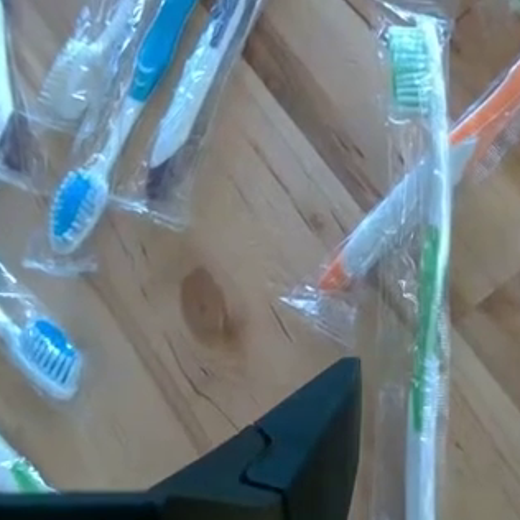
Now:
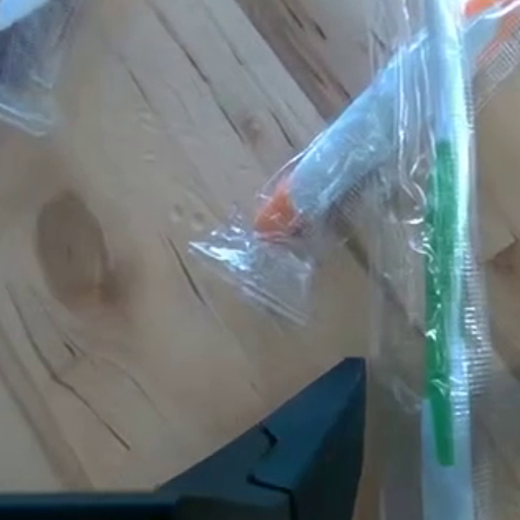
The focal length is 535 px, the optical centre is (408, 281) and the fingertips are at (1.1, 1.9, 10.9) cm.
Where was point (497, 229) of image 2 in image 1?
[483, 282]
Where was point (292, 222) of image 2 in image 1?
[344, 283]
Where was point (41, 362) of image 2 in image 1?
[188, 381]
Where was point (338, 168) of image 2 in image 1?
[372, 246]
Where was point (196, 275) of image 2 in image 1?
[284, 319]
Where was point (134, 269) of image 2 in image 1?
[244, 318]
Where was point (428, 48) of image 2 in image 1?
[424, 167]
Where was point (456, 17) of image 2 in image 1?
[445, 144]
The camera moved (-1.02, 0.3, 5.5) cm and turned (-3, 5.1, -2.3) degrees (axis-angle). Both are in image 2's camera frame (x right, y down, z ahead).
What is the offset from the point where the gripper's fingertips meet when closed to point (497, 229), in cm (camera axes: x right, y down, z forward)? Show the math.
Match in image 1: (483, 282)
Lens distortion: small
Corrected for the turn = (483, 282) rotated by (3, -5.1, 2.3) degrees = (435, 256)
Parallax in x = 435 − 497 = -62 px
Pixels from centre = 435 − 408 = 27 px
Depth = (focal length × move right − pixels from centre × move ahead) / parallax = (535 × (-1.02) − 27 × 5.5) / (-62) = (-545.7 − 148.5) / (-62) = -694.2 / (-62) = 11.2 cm
Right of the camera = (x − centre x) × depth / focal length = (497 − 408) × 11.2 / 535 = 1.9 cm
Down from the camera = (y − centre y) × depth / focal length = (229 − 281) × 11.2 / 535 = -1.1 cm
From the fingertips = (right, down, depth) − fingertips = (1.9, -1.1, 11.2) − (1.1, 1.9, 10.9) = (0.8, -3.0, 0.3) cm
Between the fingers? no
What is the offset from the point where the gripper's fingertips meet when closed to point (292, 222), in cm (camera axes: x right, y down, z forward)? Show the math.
Match in image 1: (344, 283)
Lens distortion: small
Corrected for the turn = (344, 283) rotated by (3, -5.1, 2.3) degrees = (295, 251)
Parallax in y = 251 − 222 = 29 px
Pixels from centre = 251 − 281 = -30 px
Depth = (focal length × move down − pixels from centre × move ahead) / parallax = (535 × 0.3 − (-30) × 5.5) / 29 = (160.5 − (-165)) / 29 = 325.5 / 29 = 11.2 cm
Right of the camera = (x − centre x) × depth / focal length = (292 − 408) × 11.2 / 535 = -2.4 cm
Down from the camera = (y − centre y) × depth / focal length = (222 − 281) × 11.2 / 535 = -1.2 cm
From the fingertips = (right, down, depth) − fingertips = (-2.4, -1.2, 11.2) − (1.1, 1.9, 10.9) = (-3.5, -3.1, 0.3) cm
Between the fingers? no
